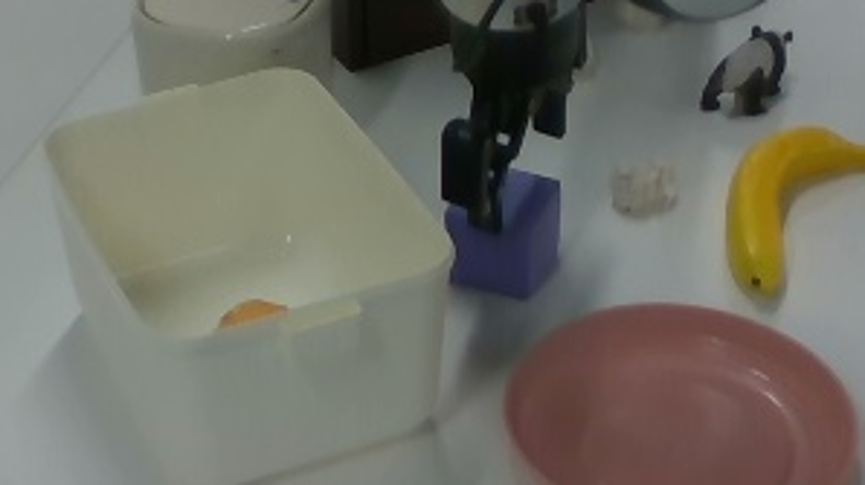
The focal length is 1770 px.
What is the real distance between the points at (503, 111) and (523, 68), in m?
0.038
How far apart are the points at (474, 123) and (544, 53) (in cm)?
6.0
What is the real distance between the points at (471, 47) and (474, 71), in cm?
1.8
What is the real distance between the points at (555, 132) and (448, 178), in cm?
13.3
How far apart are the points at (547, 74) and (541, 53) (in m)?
0.018
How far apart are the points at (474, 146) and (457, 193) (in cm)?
4.6
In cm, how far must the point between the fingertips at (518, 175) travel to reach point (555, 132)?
4.4
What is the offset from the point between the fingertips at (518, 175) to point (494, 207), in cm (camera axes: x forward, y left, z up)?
-4.7, 2.2, -2.1
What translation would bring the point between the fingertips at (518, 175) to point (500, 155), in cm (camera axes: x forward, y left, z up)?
-7.3, 2.2, 1.0
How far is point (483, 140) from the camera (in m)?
1.031
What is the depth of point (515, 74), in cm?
102.2
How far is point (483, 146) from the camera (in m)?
1.034
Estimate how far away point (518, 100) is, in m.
1.060
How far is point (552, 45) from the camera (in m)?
1.013
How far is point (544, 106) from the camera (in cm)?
114.9
